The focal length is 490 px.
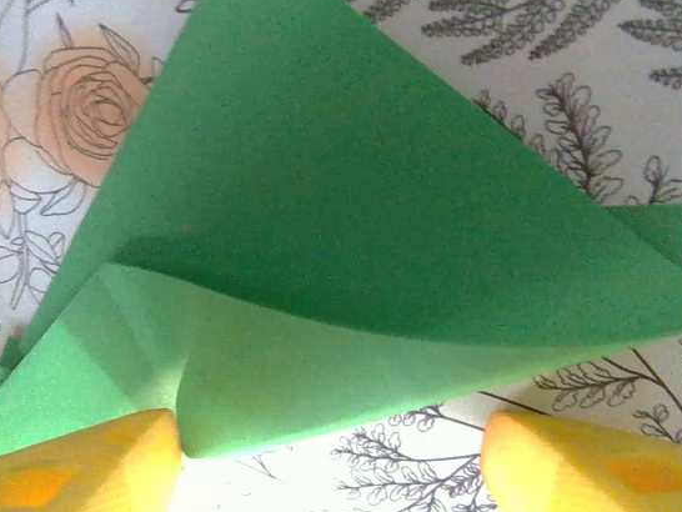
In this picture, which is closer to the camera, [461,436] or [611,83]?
[611,83]

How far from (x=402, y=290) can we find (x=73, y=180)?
0.225 ft

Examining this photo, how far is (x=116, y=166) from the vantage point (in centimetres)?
9.1

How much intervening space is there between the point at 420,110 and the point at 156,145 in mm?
47

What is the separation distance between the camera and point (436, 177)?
3.01 inches

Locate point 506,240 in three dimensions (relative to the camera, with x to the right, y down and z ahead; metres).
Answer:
(0.026, -0.002, 0.077)

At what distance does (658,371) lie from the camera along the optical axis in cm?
8.0

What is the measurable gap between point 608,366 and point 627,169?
0.033m

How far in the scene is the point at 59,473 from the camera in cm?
7.0

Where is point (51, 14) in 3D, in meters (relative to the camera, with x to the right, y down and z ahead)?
(-0.052, -0.044, 0.085)

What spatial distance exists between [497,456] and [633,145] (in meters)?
0.059

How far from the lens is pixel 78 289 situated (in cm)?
10.1

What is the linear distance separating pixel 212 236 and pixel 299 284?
1.8cm

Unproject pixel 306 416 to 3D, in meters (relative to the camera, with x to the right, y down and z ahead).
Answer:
(-0.007, 0.030, 0.093)

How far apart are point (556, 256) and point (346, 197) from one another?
0.112 feet

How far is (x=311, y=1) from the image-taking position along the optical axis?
2.89 inches

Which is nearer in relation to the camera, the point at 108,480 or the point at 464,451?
the point at 108,480

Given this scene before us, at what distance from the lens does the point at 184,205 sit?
88 millimetres

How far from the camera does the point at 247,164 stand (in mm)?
83

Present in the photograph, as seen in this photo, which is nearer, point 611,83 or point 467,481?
point 611,83

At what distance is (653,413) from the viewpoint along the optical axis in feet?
0.270
